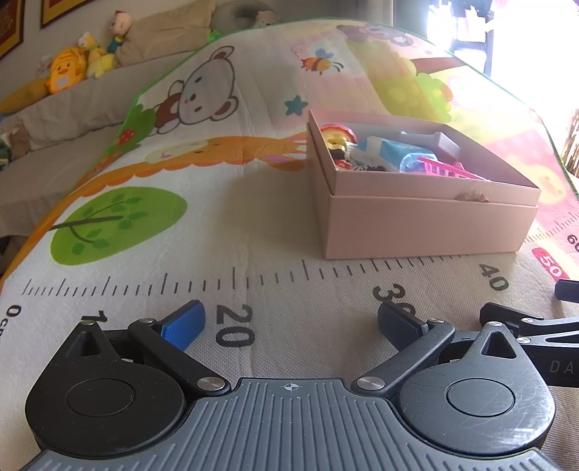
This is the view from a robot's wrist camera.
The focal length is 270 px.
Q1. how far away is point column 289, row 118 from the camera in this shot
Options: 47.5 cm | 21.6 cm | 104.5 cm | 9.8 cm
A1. 47.5 cm

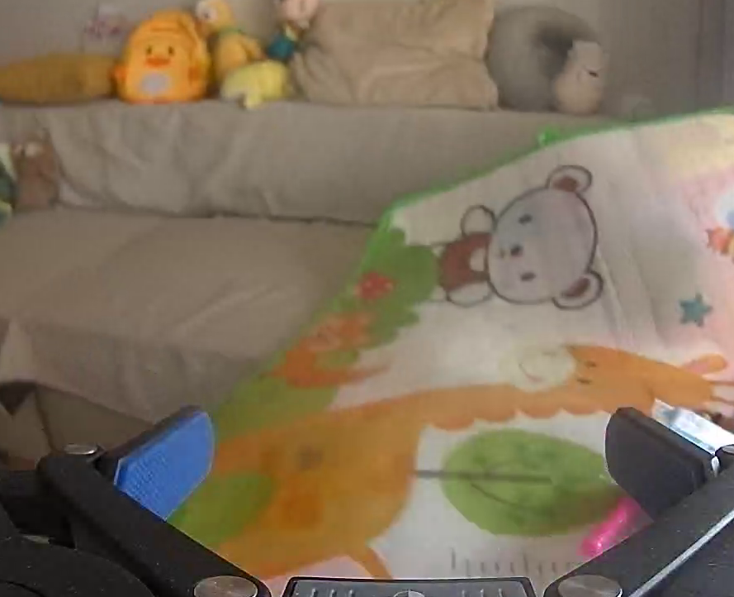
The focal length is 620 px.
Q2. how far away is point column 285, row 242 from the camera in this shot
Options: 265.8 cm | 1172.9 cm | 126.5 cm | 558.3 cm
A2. 126.5 cm

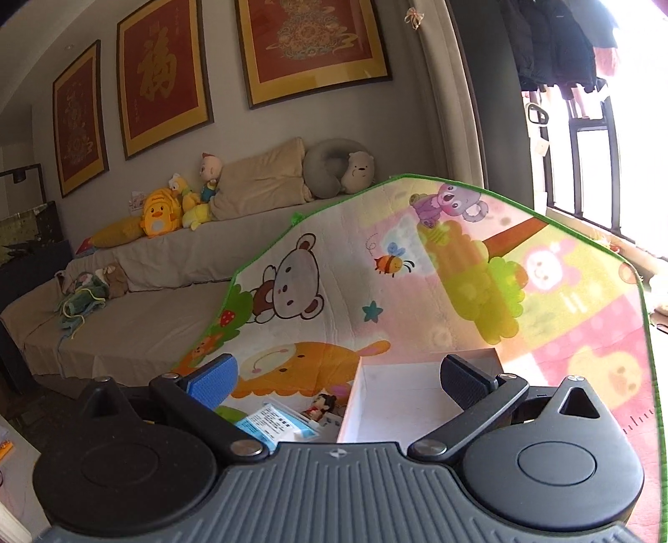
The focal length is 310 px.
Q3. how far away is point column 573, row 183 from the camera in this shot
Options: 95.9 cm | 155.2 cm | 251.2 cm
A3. 251.2 cm

